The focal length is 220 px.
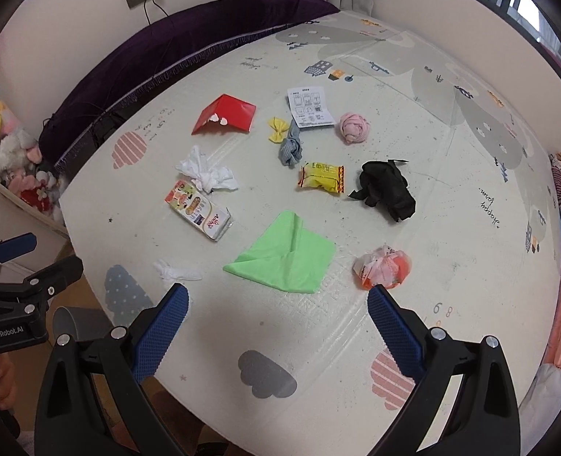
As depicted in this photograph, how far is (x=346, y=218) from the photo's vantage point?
38.9cm

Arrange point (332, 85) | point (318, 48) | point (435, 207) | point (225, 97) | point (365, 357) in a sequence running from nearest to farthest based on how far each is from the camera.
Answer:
point (365, 357), point (435, 207), point (225, 97), point (332, 85), point (318, 48)

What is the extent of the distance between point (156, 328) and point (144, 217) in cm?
38.9

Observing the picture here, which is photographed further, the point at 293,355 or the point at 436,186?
the point at 436,186

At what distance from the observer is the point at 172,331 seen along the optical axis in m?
0.094

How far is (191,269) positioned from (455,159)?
0.654m

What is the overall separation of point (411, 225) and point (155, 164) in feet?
1.821

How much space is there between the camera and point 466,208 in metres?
0.386

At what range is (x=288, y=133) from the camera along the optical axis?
17.29 inches

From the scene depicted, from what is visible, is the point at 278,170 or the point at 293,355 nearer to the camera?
the point at 293,355

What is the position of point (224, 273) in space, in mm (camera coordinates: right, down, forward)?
(-94, 77, 362)

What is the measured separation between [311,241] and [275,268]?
75mm

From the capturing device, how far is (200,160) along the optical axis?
0.390m

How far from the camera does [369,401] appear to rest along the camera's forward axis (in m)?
0.278

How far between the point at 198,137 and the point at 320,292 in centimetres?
40.9

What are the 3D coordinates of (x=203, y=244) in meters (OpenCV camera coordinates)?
(-0.136, 0.030, 0.378)

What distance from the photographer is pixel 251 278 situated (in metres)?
0.353

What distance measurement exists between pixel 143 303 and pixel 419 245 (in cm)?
52.6

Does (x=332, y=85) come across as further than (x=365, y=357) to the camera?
Yes

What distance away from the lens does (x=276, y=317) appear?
0.337 meters

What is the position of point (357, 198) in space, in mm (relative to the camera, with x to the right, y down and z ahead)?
(143, -53, 395)

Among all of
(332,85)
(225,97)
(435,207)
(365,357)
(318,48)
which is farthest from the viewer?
(318,48)

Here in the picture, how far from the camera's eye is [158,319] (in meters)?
0.082
